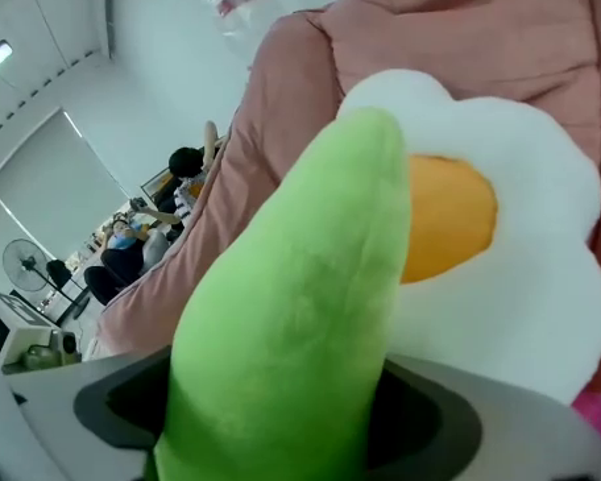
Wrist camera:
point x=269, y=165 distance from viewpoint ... 29.7 cm
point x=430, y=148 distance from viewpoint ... 15.9 cm
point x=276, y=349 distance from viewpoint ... 6.0 cm
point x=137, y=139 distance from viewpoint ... 222.6 cm
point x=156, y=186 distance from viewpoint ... 249.7 cm
